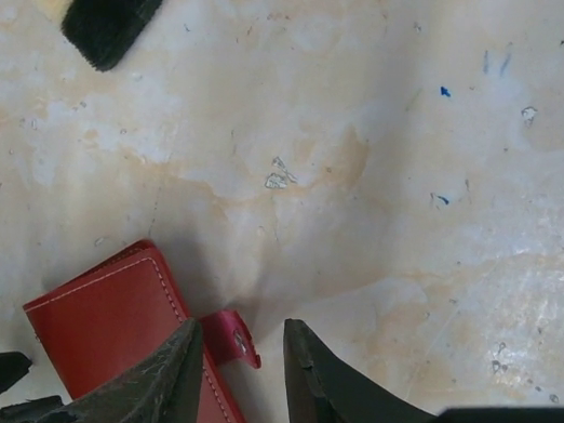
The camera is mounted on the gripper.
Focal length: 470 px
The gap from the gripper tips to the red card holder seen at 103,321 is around 70 mm.
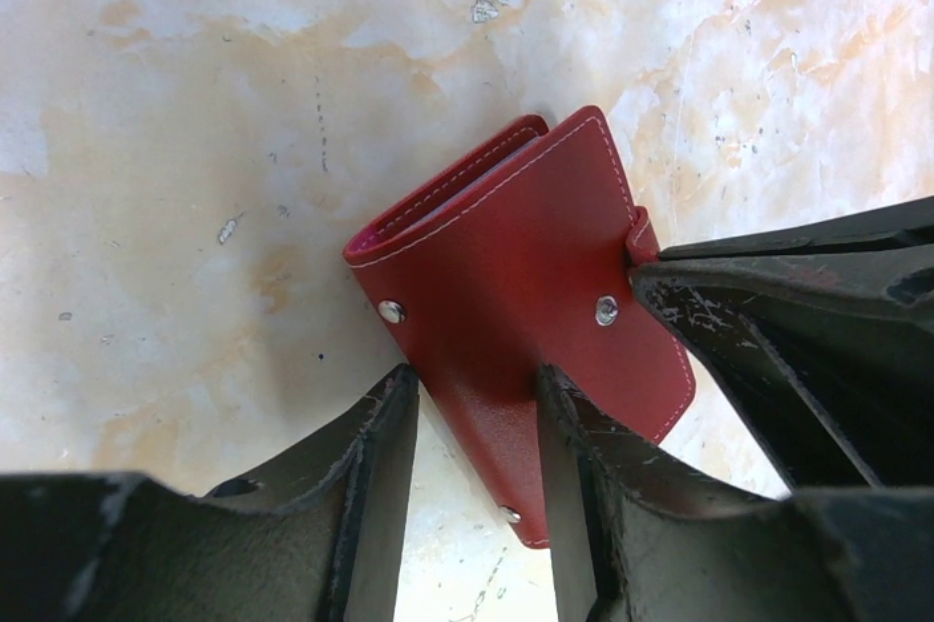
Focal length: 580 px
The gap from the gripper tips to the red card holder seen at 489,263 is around 32 mm.
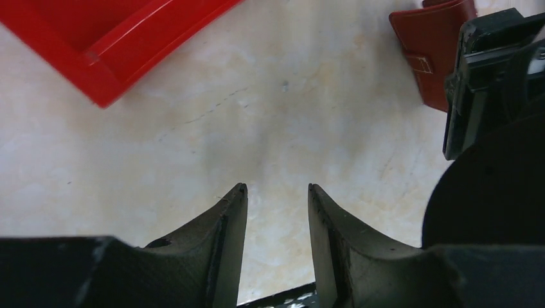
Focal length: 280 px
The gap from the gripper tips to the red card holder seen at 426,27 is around 188 mm.
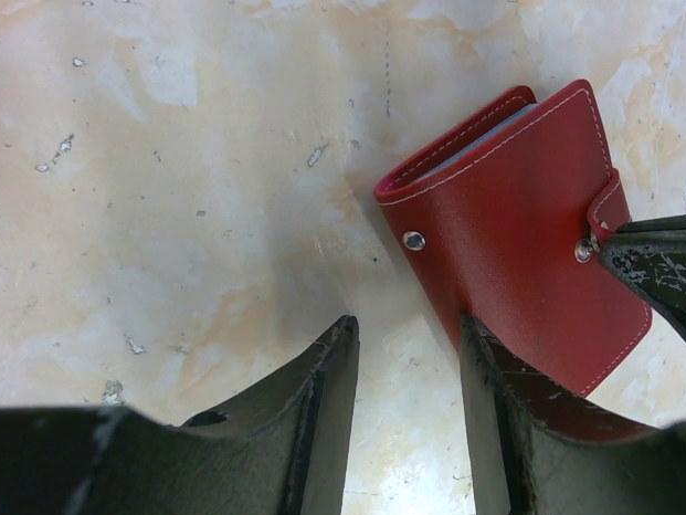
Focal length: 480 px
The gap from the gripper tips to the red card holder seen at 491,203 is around 46 mm.
